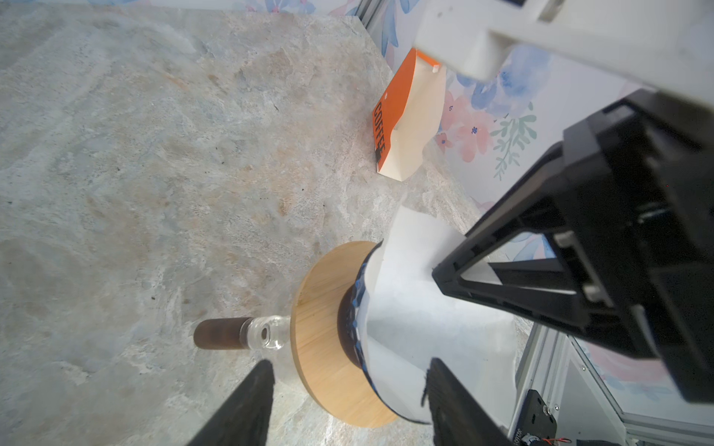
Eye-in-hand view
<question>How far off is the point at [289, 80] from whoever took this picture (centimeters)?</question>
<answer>38.7 cm.</answer>
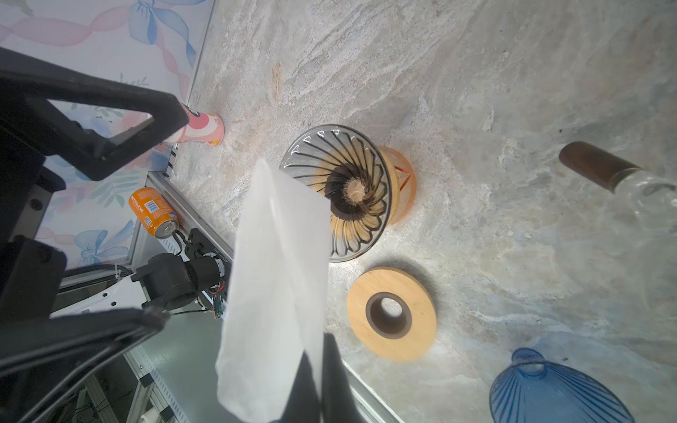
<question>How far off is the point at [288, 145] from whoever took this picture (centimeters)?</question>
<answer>40.3 cm.</answer>
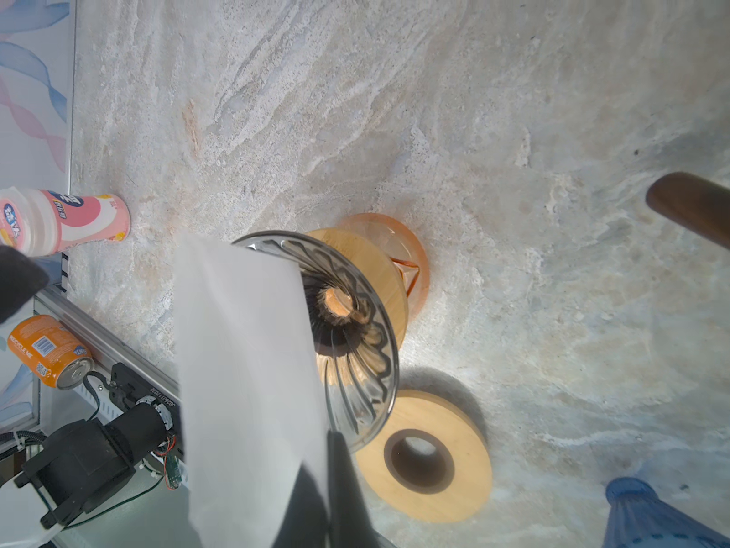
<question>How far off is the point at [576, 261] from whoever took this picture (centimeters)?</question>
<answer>24.7 cm.</answer>
